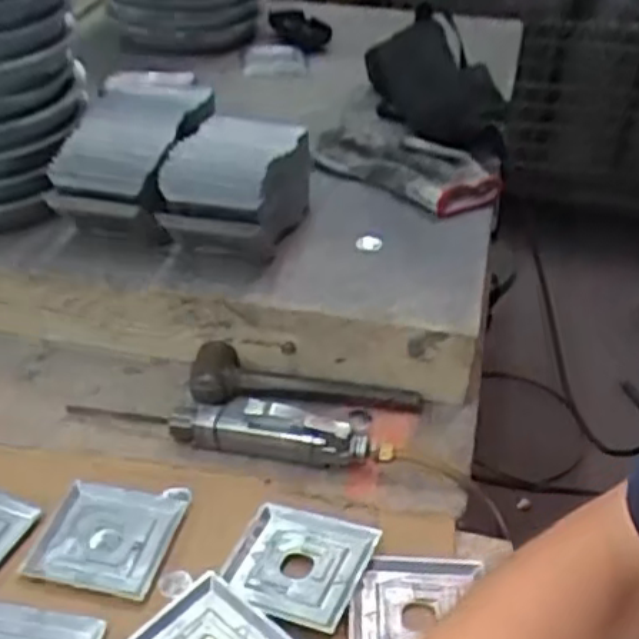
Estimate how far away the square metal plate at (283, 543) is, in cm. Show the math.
Endpoints: (245, 531), (356, 586)
Actual size ≈ 8.4 cm
Size in pixels = √((356 - 245)² + (586 - 531)²) = 124 px
Focal length ≈ 870 px
Depth = focal length · actual size / size in pixels = 870 · 8.4 / 124 = 58.9 cm
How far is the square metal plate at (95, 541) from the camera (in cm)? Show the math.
Endpoints: (20, 572), (191, 494)
Actual size ≈ 13.2 cm
Size in pixels = √((191 - 20)² + (572 - 494)²) = 188 px
Depth = focal length · actual size / size in pixels = 870 · 13.2 / 188 = 61.1 cm
